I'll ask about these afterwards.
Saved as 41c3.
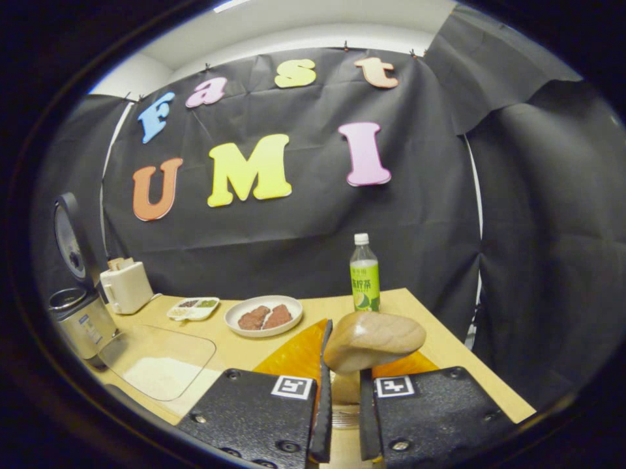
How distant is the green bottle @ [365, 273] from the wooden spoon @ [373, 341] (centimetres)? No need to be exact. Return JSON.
{"answer_cm": 36}
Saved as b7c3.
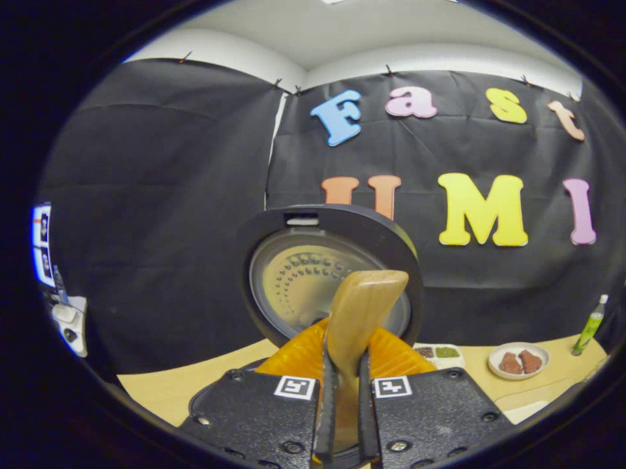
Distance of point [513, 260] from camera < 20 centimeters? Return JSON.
{"answer": false}
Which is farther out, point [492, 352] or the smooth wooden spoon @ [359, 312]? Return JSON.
{"answer": "point [492, 352]"}
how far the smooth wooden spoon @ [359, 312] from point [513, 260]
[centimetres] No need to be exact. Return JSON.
{"answer_cm": 77}
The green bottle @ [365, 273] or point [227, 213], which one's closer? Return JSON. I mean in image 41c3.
{"answer": "green bottle @ [365, 273]"}
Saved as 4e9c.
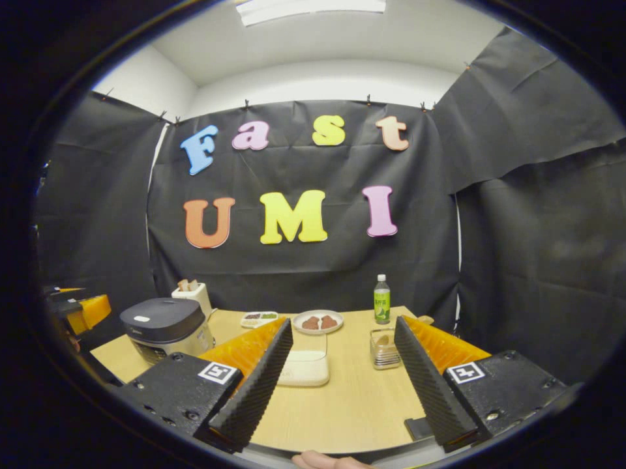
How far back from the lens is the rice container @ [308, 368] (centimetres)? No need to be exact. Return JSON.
{"answer_cm": 37}
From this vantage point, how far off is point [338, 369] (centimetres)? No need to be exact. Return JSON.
{"answer_cm": 43}
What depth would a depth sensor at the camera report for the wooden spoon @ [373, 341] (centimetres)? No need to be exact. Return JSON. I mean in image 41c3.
{"answer_cm": 6}
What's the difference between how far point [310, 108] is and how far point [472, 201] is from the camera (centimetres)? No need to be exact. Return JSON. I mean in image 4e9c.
{"answer_cm": 28}
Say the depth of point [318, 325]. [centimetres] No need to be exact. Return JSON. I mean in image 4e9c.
{"answer_cm": 72}
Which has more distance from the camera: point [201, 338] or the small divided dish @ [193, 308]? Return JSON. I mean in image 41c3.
{"answer": "small divided dish @ [193, 308]"}
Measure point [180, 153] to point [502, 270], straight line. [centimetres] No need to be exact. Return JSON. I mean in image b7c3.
{"answer_cm": 131}
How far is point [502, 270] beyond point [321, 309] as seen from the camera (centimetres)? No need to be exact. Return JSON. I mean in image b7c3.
{"answer_cm": 29}
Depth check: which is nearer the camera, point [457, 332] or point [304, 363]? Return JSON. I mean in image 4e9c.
{"answer": "point [304, 363]"}
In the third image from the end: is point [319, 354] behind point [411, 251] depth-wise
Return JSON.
{"answer": false}
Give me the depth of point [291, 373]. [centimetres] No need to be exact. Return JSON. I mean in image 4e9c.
{"answer_cm": 36}
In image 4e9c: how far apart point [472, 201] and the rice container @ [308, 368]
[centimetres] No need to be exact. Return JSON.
{"answer_cm": 105}
